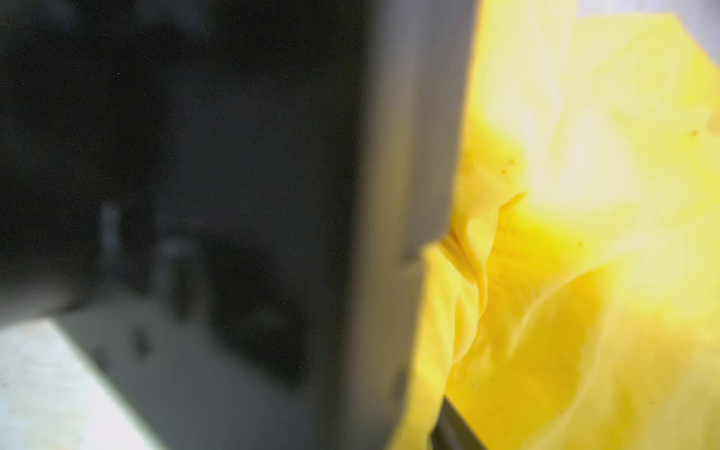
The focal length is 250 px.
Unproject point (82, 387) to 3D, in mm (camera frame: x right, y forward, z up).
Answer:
(-115, 105, -60)

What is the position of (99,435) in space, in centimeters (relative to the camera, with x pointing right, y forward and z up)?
(-10.8, 10.6, -8.0)

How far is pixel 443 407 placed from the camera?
7.4 cm

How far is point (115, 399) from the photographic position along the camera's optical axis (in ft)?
0.355

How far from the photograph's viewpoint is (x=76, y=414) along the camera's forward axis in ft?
0.343

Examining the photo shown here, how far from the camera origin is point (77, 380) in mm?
105

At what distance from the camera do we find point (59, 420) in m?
0.103

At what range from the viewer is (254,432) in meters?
0.065

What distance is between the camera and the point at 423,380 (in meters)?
0.066

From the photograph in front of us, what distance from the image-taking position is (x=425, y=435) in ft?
0.232

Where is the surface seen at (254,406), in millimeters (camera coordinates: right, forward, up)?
(-19, 48, -31)

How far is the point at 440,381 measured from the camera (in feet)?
0.231
